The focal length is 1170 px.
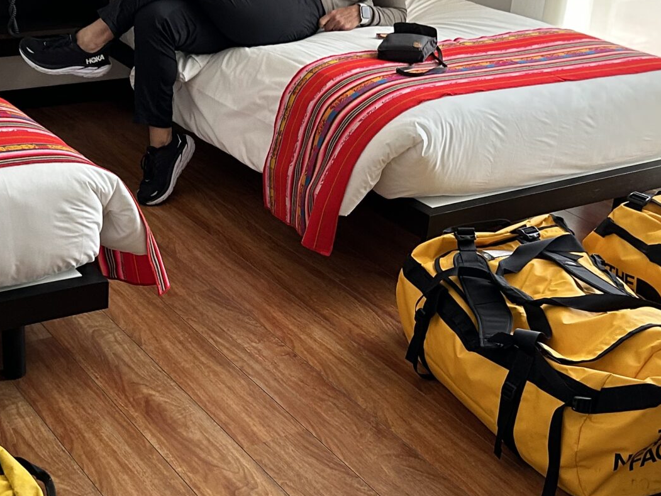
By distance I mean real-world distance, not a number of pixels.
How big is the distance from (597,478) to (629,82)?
1.40m

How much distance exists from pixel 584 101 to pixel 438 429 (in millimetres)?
1123

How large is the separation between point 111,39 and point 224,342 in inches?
51.0

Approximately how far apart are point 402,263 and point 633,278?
639 millimetres

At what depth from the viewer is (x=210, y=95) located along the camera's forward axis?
11.2 feet

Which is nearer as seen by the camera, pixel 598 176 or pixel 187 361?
pixel 187 361

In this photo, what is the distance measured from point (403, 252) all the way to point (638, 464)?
1.21 m

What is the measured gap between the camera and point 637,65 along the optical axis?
3.34 m

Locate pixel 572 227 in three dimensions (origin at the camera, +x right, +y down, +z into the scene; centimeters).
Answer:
(72, -6, 353)

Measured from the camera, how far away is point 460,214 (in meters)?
3.00

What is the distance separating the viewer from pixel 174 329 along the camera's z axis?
2.78m

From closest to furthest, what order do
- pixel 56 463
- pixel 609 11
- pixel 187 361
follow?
pixel 56 463
pixel 187 361
pixel 609 11

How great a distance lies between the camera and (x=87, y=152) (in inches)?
149

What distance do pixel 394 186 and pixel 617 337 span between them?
84 centimetres

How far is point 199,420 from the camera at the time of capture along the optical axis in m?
2.42

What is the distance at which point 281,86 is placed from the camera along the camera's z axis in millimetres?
3181

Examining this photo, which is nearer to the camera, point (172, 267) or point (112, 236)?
point (112, 236)

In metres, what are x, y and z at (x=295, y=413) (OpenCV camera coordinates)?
(-0.08, 0.35, 2.48)

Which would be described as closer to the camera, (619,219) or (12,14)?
(619,219)

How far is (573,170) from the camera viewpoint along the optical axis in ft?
10.5

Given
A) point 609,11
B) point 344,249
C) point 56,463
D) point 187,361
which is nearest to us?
point 56,463

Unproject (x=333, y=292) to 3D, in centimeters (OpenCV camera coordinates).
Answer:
(0, 11, 301)

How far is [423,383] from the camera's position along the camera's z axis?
263 centimetres
